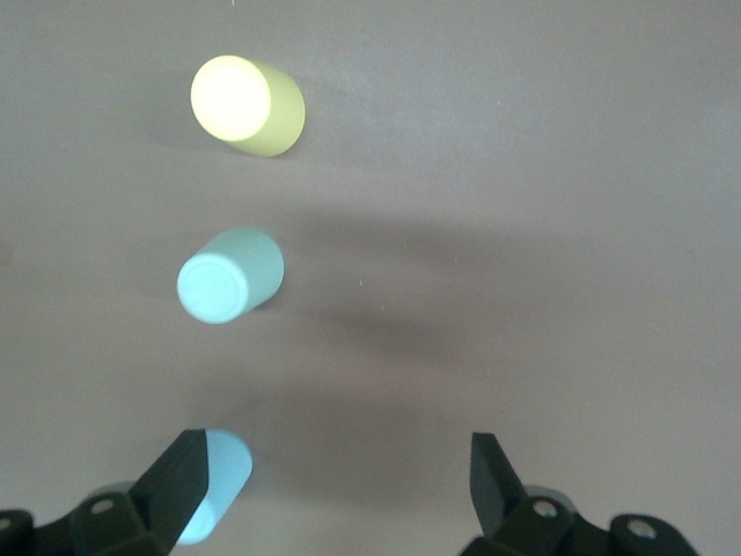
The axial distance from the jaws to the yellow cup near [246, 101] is 0.165 meters.
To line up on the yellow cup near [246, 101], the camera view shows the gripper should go up.
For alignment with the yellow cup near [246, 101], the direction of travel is left.
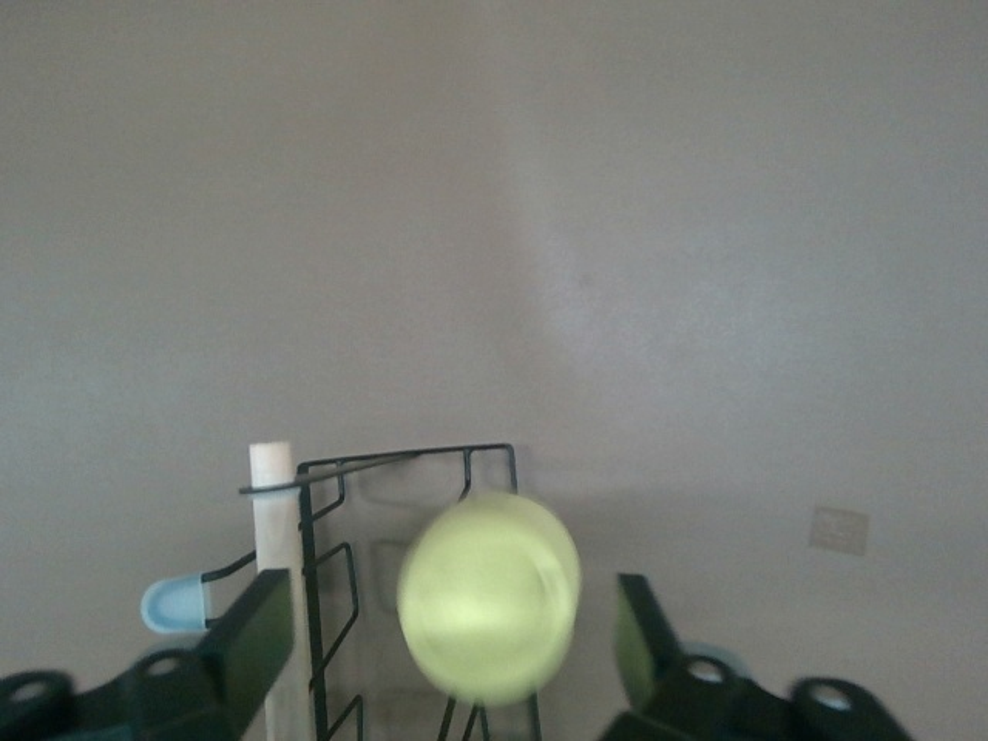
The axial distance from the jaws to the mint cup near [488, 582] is 0.039 meters.
